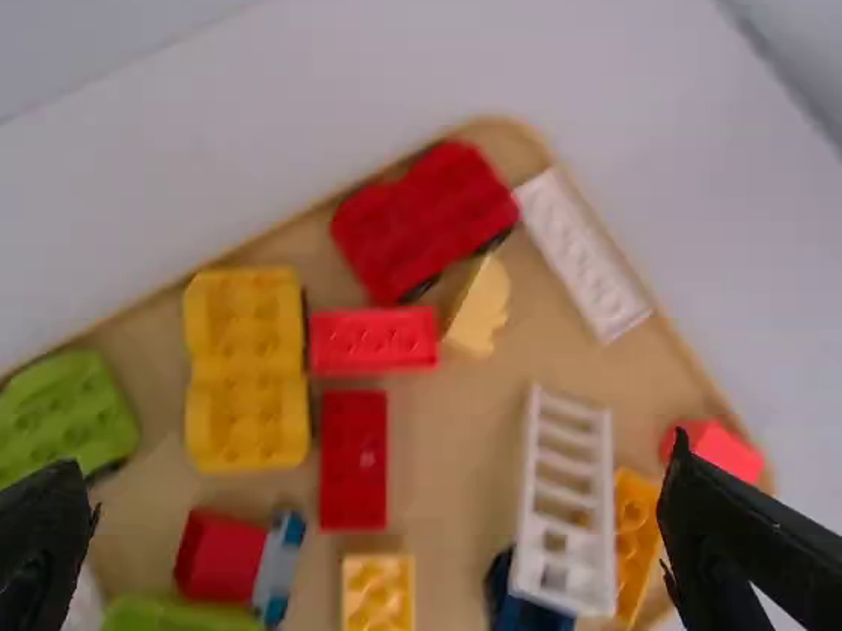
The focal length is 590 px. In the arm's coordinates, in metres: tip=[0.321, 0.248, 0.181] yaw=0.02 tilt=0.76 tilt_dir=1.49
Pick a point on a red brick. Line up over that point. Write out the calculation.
Red brick: at (356, 461)
Going straight down, the gripper lands at: (336, 468)
Offset right in the picture ≈ 0.009 m
Offset up in the picture ≈ 0.003 m
Picture right, in the arm's axes = (cos(yaw), sin(yaw)) = (cos(0.02), sin(0.02)) = (1.000, 0.020)
Picture up, in the arm's axes = (-sin(yaw), cos(yaw)) = (-0.020, 1.000)
Move = offset right * picture right + offset up * picture up = 0.009 * (1.000, 0.020) + 0.003 * (-0.020, 1.000) = (0.009, 0.003) m
New position = tip + move = (0.321, 0.248) + (0.009, 0.003) = (0.330, 0.251) m
Distance to move = sqrt(0.009^2 + 0.003^2) = 0.009 m
Lined up before the move (within 0.02 m)? 0.009 < 0.02, so yes
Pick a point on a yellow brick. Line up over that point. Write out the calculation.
Yellow brick: at (375, 594)
Going straight down, the gripper lands at: (336, 468)
Offset right in the picture ≈ 0.018 m
Offset up in the picture ≈ -0.054 m
Picture right, in the arm's axes = (cos(yaw), sin(yaw)) = (cos(0.02), sin(0.02)) = (1.000, 0.020)
Picture up, in the arm's axes = (-sin(yaw), cos(yaw)) = (-0.020, 1.000)
Move = offset right * picture right + offset up * picture up = 0.018 * (1.000, 0.020) + (-0.054) * (-0.020, 1.000) = (0.019, -0.054) m
New position = tip + move = (0.321, 0.248) + (0.019, -0.054) = (0.340, 0.194) m
Distance to move = sqrt(0.019^2 + (-0.054)^2) = 0.057 m
Lined up before the move (within 0.02 m)? 0.057 >= 0.02, so no
